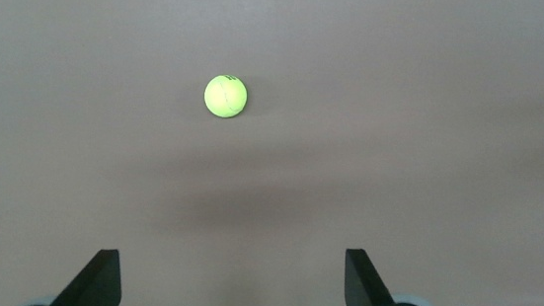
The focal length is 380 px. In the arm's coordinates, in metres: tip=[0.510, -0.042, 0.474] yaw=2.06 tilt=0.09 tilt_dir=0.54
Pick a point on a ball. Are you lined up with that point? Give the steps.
Ball: at (225, 97)
Going straight down, the gripper lands at: (250, 97)
Offset right in the picture ≈ -0.036 m
Offset up in the picture ≈ 0.009 m
Picture right, in the arm's axes = (cos(yaw), sin(yaw)) = (cos(2.06), sin(2.06)) = (-0.470, 0.883)
Picture up, in the arm's axes = (-sin(yaw), cos(yaw)) = (-0.883, -0.470)
Move = offset right * picture right + offset up * picture up = -0.036 * (-0.470, 0.883) + 0.009 * (-0.883, -0.470) = (0.009, -0.036) m
Target = tip + move = (0.510, -0.042) + (0.009, -0.036) = (0.519, -0.078) m
Length of the move = sqrt(0.009^2 + (-0.036)^2) = 0.037 m
Lined up (within 0.02 m)? 0.037 >= 0.02, so no
